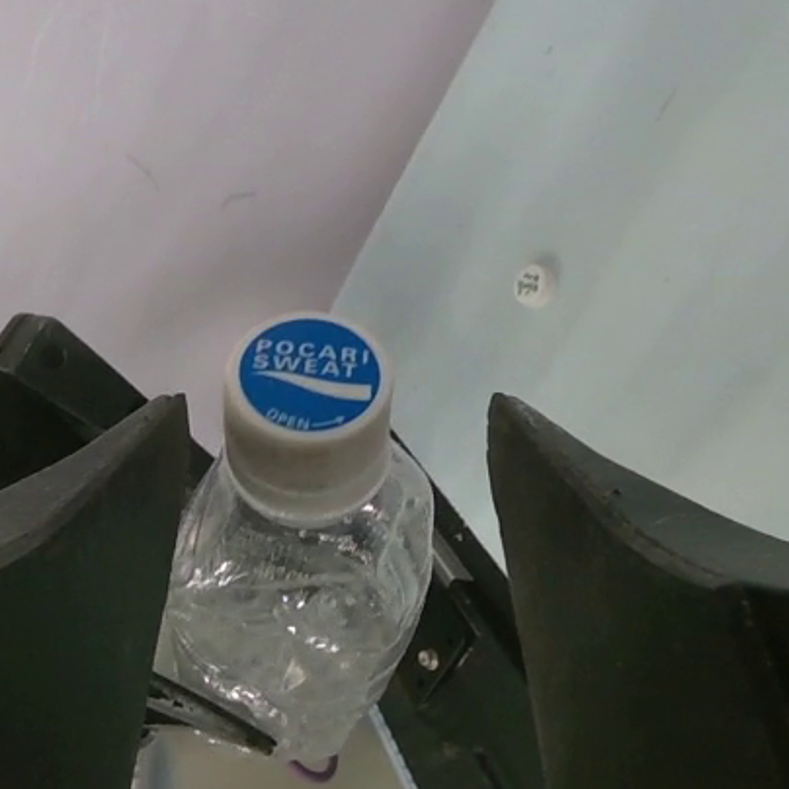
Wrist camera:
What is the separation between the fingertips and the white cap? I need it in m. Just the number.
0.019
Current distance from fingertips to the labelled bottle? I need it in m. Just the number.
0.019
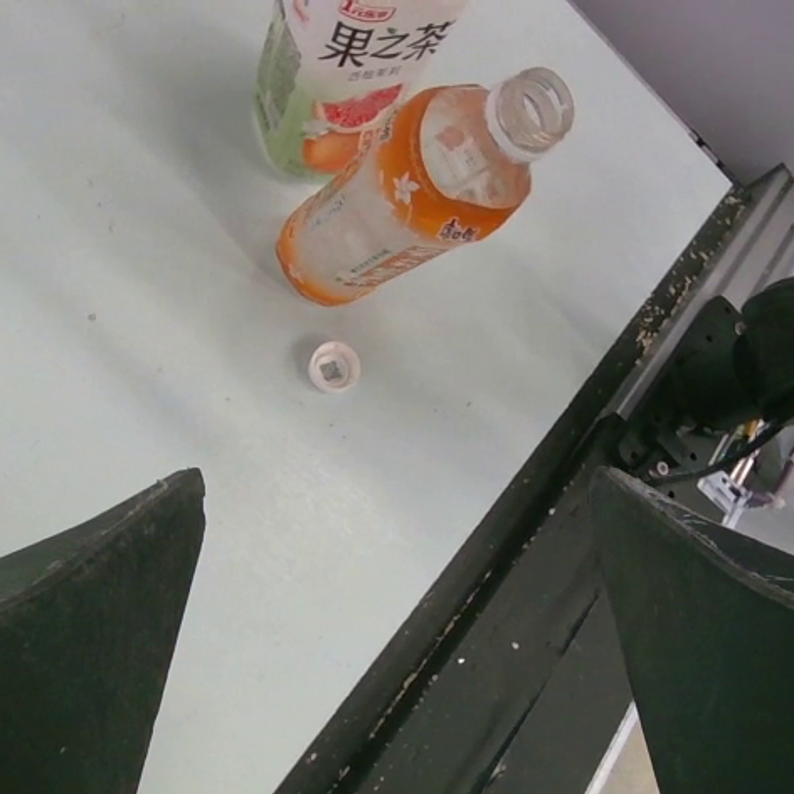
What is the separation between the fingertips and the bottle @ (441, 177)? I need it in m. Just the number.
0.164
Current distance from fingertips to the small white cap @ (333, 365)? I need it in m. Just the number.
0.267
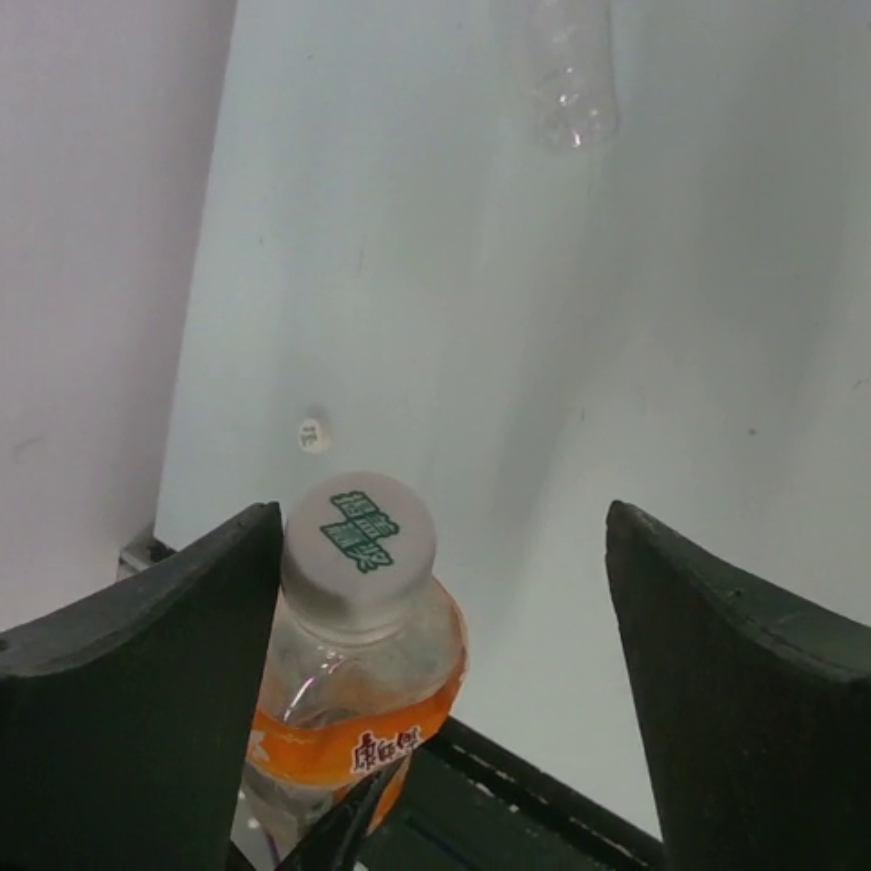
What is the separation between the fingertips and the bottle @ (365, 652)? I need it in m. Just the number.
0.033
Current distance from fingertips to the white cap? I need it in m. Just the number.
0.018
